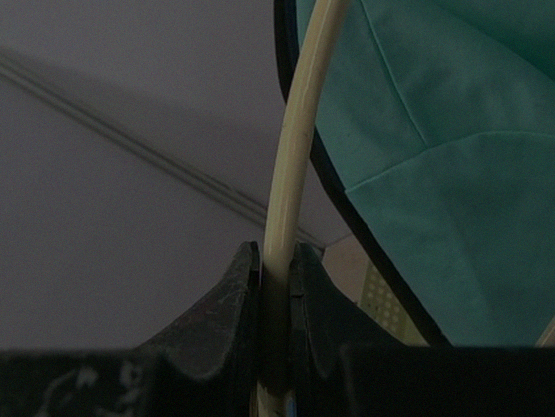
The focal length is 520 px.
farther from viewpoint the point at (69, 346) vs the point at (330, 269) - The point at (330, 269)
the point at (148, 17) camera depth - 806 mm
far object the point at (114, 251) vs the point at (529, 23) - The point at (114, 251)
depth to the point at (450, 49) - 233 mm
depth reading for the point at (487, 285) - 260 mm
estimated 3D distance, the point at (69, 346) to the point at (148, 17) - 568 mm
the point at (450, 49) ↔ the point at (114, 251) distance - 868 mm
